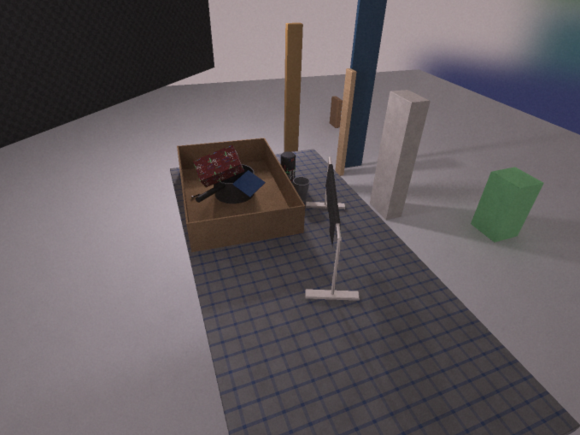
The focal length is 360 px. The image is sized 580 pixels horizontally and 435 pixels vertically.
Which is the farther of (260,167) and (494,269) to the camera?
(494,269)

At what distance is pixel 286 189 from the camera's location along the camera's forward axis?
57.11 inches

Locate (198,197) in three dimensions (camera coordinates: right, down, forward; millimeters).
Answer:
(-320, -69, 1275)

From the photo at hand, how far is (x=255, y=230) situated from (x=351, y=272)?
35.6cm

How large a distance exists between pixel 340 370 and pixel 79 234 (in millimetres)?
2296

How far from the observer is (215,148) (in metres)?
1.676

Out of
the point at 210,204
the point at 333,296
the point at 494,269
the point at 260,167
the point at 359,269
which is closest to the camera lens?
the point at 333,296

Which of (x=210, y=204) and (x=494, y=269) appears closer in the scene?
(x=210, y=204)

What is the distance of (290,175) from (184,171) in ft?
1.617

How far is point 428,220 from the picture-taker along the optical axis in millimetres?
2773

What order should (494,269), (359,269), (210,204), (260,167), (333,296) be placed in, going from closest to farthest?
(333,296)
(359,269)
(210,204)
(260,167)
(494,269)

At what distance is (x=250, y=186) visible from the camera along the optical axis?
55.42 inches

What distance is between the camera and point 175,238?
8.302ft

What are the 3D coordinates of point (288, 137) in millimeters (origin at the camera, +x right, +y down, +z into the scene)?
(-13, -629, 2830)

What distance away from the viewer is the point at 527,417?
0.799 metres

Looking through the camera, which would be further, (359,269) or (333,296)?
(359,269)

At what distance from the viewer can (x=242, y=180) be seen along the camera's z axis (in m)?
1.420

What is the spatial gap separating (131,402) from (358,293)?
1.196 metres

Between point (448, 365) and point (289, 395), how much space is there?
1.342 ft

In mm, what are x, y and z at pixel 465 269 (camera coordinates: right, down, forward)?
(1145, 340, 2329)

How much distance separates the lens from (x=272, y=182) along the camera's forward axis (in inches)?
63.61

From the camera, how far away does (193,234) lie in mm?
1191

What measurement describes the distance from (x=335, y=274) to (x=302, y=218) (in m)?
0.320
